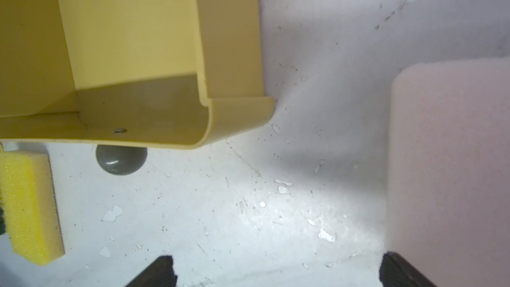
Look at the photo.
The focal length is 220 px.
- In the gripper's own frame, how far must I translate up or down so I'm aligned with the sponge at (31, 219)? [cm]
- down: 9.4 centimetres
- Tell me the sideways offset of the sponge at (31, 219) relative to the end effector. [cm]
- left: 26.9 centimetres
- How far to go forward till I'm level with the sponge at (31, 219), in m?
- 0.116 metres
